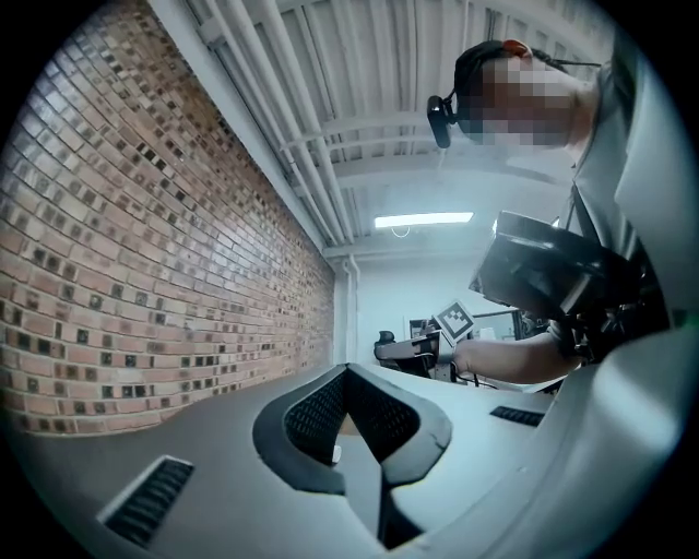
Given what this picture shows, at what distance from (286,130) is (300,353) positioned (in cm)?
213.7

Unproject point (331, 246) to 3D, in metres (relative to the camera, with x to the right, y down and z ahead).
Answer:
(-0.303, -0.515, 2.780)

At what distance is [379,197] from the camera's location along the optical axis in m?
2.190

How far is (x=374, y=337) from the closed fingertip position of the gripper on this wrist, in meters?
2.838

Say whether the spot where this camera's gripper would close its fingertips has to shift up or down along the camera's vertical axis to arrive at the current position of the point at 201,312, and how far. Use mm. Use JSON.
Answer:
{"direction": "down", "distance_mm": 133}

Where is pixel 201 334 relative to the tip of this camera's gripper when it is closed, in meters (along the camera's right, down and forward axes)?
(-0.751, 0.242, 0.530)

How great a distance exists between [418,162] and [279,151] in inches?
59.33

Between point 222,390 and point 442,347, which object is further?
point 222,390

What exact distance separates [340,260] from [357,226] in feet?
2.237

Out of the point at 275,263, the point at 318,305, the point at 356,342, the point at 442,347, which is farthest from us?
the point at 356,342

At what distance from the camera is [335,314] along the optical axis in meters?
3.071

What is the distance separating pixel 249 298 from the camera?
3.377 ft

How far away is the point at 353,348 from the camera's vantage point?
8.506 ft

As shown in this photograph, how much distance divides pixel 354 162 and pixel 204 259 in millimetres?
1748

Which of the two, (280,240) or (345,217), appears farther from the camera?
(345,217)

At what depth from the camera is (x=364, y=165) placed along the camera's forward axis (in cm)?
161.2

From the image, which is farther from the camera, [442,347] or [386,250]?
[386,250]

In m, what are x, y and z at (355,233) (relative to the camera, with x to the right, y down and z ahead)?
(0.118, -0.805, 3.009)

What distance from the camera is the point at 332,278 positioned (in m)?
3.215

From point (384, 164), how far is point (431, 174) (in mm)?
513

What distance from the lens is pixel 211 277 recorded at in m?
0.740

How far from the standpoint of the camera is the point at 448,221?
1.759 metres

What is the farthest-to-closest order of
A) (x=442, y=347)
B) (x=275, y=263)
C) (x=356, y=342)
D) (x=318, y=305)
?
(x=356, y=342)
(x=318, y=305)
(x=275, y=263)
(x=442, y=347)

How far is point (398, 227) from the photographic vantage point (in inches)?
105.88

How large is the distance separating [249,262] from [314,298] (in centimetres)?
122.2

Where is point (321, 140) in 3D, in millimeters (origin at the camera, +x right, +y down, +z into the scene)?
(-219, -1086, 1086)

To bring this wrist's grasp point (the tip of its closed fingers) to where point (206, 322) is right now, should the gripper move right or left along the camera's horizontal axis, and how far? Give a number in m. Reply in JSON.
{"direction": "left", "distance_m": 0.747}
